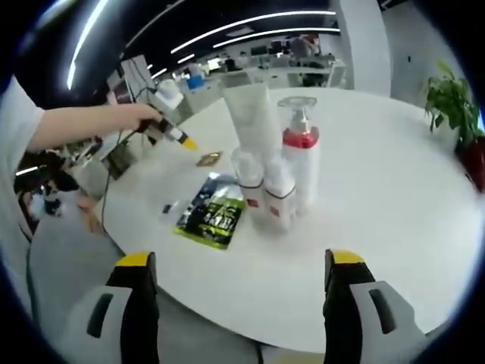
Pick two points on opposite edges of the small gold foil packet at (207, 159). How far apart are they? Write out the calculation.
Actual size ≈ 6.9 cm
Endpoints: (197, 162), (221, 156)
Size in pixels = √((221 - 197)² + (162 - 156)²) = 25 px
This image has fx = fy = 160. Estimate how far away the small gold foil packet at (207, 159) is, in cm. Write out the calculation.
Depth = focal length × actual size / size in pixels = 160 × 6.9 / 25 = 44.2 cm
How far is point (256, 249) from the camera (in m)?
0.21
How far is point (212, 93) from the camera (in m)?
2.40
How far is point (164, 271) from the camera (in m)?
0.21
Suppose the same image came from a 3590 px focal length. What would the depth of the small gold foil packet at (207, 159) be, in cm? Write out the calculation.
Depth = focal length × actual size / size in pixels = 3590 × 6.9 / 25 = 990.8 cm
